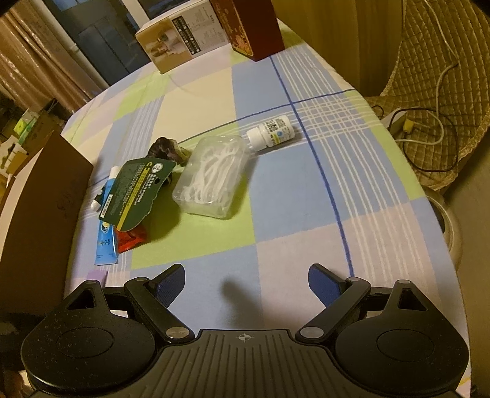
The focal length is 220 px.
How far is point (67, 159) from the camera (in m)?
0.28
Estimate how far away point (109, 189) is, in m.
0.26
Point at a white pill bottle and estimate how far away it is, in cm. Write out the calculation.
Pixel: (276, 130)
Opposite edges: (249, 142), (291, 124)
Size in the image = sqrt((291 - 249)^2 + (142 - 124)^2) = 46 px
Physical size: about 4.6 cm
Depth = focal length * physical size / size in the image = 220 * 4.6 / 46 = 22.0 cm
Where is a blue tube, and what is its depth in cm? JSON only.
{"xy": [106, 253], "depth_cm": 23.6}
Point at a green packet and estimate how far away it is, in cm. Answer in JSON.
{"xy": [138, 181], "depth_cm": 23.2}
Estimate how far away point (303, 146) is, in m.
0.22
